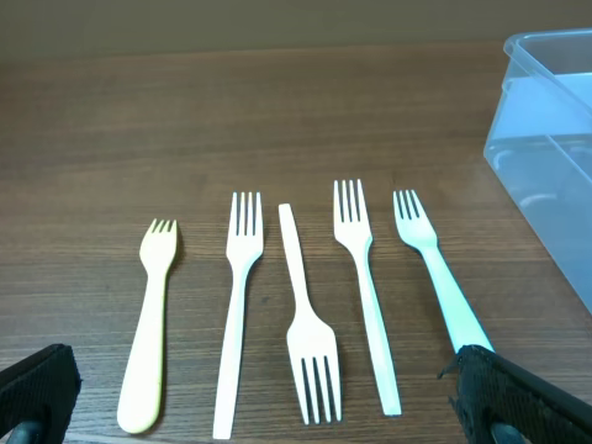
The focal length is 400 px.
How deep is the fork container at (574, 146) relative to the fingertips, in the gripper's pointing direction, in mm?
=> Around 167 mm to go.
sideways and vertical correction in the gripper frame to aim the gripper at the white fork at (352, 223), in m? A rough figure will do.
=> It's 0.06 m right and 0.06 m down in the gripper's frame.
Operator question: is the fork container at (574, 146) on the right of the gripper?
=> yep
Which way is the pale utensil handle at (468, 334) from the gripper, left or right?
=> Right, no doubt.
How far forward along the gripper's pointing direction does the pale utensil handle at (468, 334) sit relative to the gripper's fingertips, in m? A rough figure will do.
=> Still 0.11 m.
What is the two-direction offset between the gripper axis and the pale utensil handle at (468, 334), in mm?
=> Go 117 mm right and 89 mm down.
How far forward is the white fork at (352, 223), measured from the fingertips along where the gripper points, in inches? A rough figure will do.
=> Roughly 8 in ahead of the tips.
